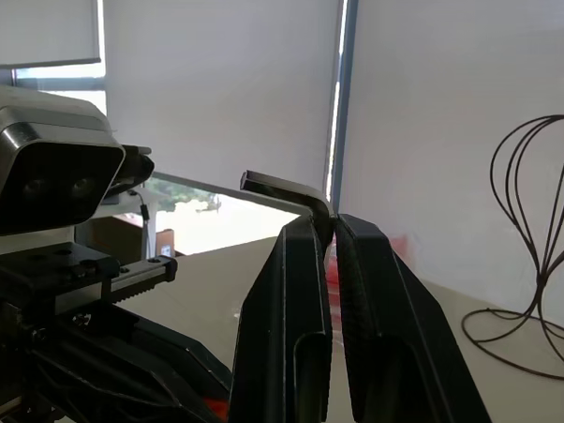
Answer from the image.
The camera sees the spot at pixel (51, 288) at a depth of 11.6cm.
In terms of distance to the camera, between the spot at pixel (54, 261) and the spot at pixel (69, 362) the larger belongs to the spot at pixel (54, 261).
From the viewpoint of this photo, the spot at pixel (110, 279) is 14.0cm away.
Measured from the camera, the spot at pixel (274, 265) is 7.5cm away.
The camera sees the spot at pixel (132, 334) at a depth of 12.5cm.
The spot at pixel (85, 156) and the spot at pixel (132, 334) sit about 6.2cm from each other.
